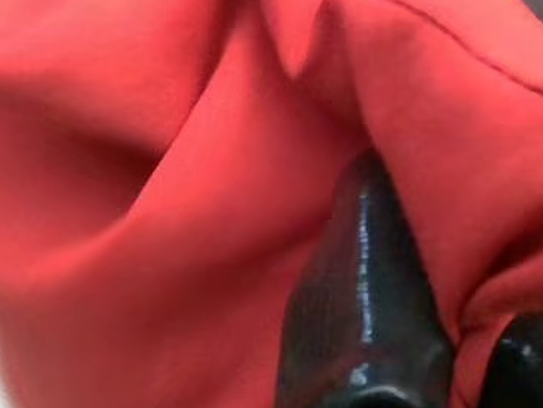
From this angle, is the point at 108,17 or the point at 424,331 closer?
the point at 424,331

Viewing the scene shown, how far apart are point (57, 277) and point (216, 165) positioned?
0.030 metres

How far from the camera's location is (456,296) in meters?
0.057

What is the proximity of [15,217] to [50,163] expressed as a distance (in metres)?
0.011

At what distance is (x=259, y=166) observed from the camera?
0.090m

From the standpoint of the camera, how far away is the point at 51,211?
102 millimetres

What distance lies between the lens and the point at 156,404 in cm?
10.0

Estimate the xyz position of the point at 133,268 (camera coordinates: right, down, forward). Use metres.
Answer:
(-0.020, 0.009, 0.090)

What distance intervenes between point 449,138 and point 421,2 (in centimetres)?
1.6

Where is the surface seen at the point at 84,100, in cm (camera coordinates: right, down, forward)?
(-2.8, -1.6, 9.3)

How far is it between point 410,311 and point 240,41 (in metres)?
0.057

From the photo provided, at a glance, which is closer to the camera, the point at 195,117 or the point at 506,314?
the point at 506,314

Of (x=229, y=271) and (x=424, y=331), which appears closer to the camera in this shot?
(x=424, y=331)

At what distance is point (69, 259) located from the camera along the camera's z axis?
0.094 meters

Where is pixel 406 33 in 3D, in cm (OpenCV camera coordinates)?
(1.4, -1.8, 6.0)

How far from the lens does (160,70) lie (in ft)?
0.316

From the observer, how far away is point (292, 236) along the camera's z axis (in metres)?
0.093

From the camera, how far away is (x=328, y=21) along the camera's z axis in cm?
7.7

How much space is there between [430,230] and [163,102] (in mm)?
54

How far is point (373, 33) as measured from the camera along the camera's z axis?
2.51 inches

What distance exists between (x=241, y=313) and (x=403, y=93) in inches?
1.94
